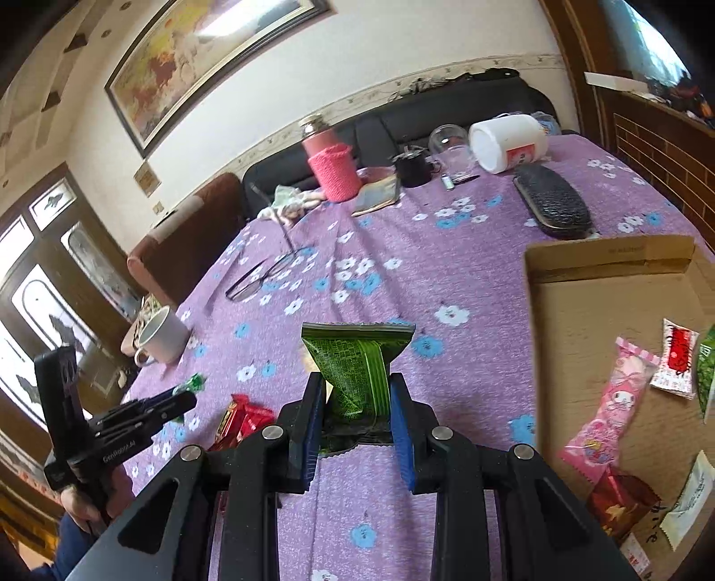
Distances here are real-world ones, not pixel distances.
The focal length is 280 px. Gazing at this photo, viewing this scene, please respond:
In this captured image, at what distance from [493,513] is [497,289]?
0.577 ft

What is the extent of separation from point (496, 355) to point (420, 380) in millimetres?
59

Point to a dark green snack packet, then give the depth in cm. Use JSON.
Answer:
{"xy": [358, 367], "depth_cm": 11.7}

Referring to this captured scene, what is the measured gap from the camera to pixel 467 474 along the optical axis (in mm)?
59

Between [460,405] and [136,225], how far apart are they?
3.196 metres

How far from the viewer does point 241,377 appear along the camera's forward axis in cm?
28.3

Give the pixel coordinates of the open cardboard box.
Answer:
(595, 313)

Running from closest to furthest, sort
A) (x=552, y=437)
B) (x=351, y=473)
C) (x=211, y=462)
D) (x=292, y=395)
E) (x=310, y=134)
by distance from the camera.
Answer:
(x=211, y=462), (x=552, y=437), (x=351, y=473), (x=292, y=395), (x=310, y=134)

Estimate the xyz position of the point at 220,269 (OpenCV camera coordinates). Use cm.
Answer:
(-29.8, -8.8, 56.0)

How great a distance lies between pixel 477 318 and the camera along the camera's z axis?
20.4 centimetres

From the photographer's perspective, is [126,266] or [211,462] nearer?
[211,462]

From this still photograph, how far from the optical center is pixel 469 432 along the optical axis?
149mm

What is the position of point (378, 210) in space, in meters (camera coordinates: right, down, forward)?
(0.040, -0.158, 0.422)

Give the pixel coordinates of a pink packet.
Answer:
(612, 407)

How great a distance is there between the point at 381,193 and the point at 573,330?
0.383 meters

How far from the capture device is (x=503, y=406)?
150mm

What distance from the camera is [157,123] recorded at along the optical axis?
136.2 cm

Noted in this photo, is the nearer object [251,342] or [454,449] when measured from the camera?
[454,449]

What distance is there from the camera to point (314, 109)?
1.322 metres

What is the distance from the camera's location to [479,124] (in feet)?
1.018
